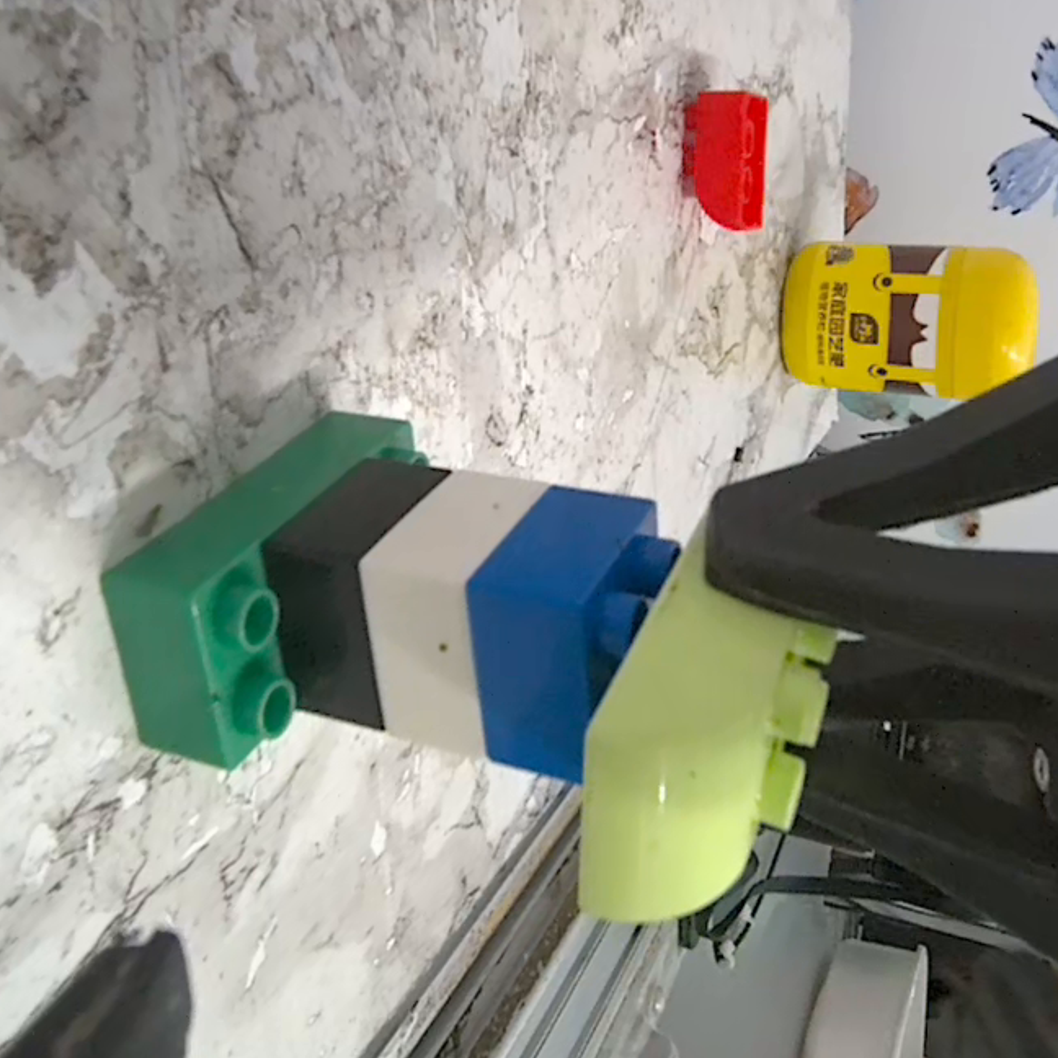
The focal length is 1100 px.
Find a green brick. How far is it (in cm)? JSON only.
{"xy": [190, 590], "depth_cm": 16.8}
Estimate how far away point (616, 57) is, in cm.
34.7
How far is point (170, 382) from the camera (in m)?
0.18
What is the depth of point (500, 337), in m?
0.29
